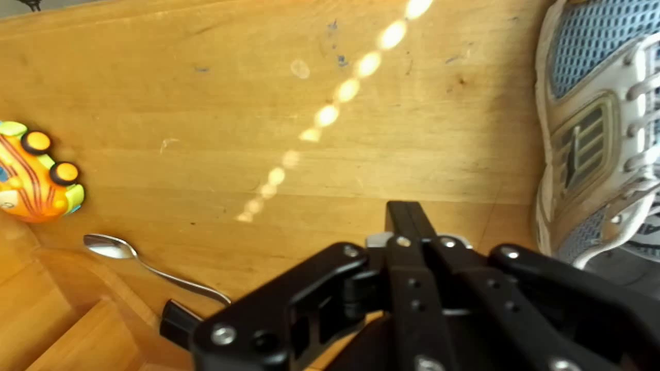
Query: In this picture, how far from the camera is the orange toy car at pixel <36, 187> (centimetres)?
Result: 42.2 centimeters from the camera.
Query: Is it more than 95 centimeters from the camera to the table at pixel <206, 170>?
Result: Nope
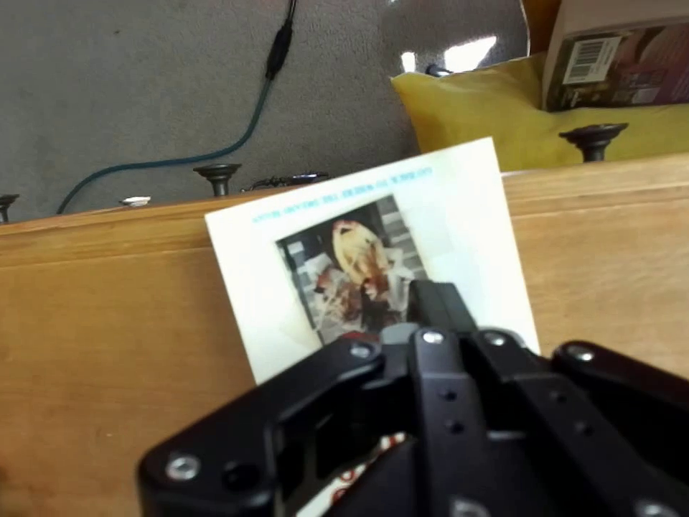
Query: In this picture, how far from the camera is the spot at pixel <253, 363> (centimetres)?
Result: 20.3 centimeters from the camera.
Query: Is it more than 8 centimeters from the camera to the spot at pixel <343, 300>?
Result: Yep
